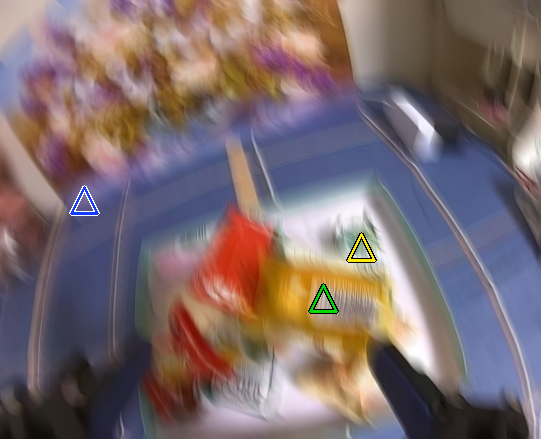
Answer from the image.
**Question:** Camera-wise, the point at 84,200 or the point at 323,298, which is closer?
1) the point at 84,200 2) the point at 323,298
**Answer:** 2)

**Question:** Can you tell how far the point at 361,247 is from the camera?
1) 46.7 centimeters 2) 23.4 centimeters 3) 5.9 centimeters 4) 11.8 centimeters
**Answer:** 2)

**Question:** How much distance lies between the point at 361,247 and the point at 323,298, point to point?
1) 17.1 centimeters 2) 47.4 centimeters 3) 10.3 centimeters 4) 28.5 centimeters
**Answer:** 3)

